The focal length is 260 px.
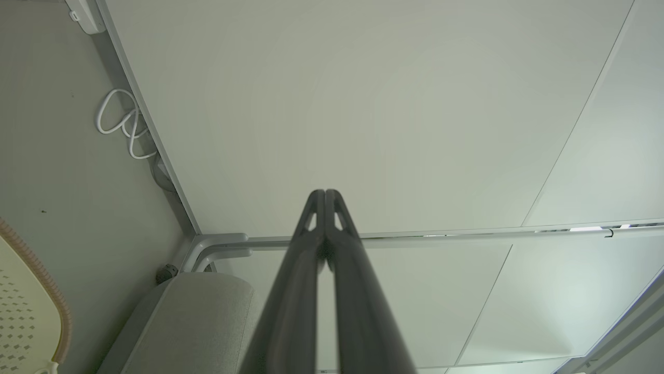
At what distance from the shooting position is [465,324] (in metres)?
1.23

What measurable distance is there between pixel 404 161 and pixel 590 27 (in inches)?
21.12

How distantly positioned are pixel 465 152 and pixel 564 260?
2.232 feet

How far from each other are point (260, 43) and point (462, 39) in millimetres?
470

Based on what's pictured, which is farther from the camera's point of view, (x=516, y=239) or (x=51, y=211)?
(x=516, y=239)

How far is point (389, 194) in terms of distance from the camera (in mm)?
828

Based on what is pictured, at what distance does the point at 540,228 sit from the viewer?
90.3 cm

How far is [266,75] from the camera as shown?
617mm

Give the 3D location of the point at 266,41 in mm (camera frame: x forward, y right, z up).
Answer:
(576, -150, 318)

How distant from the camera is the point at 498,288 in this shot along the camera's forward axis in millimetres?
1046

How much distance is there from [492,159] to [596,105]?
0.978 feet

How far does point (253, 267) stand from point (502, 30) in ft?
3.62

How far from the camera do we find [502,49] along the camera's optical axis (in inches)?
23.28

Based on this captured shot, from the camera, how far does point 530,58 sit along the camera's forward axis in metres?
0.60

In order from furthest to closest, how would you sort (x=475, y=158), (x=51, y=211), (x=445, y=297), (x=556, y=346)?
(x=556, y=346) > (x=445, y=297) > (x=475, y=158) > (x=51, y=211)

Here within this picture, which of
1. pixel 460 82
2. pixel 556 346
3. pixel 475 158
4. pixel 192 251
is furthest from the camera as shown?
pixel 556 346

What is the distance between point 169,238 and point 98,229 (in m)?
0.28

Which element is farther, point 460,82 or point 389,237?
point 389,237

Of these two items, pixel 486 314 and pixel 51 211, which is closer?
pixel 51 211

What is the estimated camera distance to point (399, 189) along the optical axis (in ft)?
2.69

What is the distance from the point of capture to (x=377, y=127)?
69.9 centimetres

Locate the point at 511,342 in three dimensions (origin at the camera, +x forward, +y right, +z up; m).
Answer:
(1.317, 0.966, -0.875)

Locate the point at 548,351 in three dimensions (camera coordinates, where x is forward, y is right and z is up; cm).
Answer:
(138.5, 124.5, -99.0)
